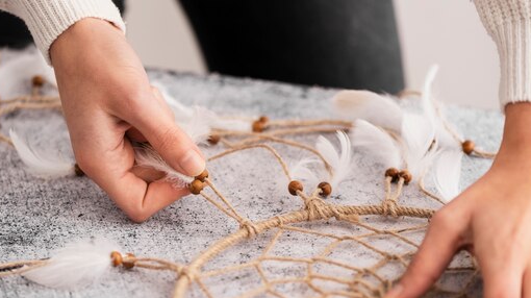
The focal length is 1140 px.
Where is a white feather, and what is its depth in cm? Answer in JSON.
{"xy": [75, 265], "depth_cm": 78.7}
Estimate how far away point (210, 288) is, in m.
0.777
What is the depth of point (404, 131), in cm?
94.1
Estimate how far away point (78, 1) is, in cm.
88.0
